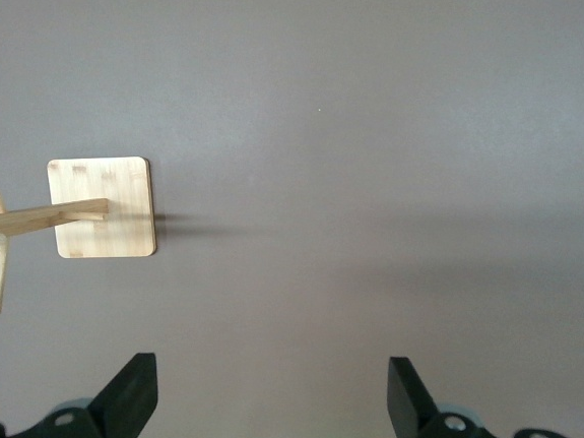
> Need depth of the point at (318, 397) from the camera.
67.4 centimetres
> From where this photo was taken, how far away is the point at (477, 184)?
62.1 centimetres
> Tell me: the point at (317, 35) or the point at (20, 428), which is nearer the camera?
the point at (317, 35)
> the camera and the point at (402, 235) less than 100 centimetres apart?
yes
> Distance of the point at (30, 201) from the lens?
64.7 centimetres
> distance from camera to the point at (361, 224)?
63.5 centimetres
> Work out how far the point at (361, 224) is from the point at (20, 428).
70.6 centimetres
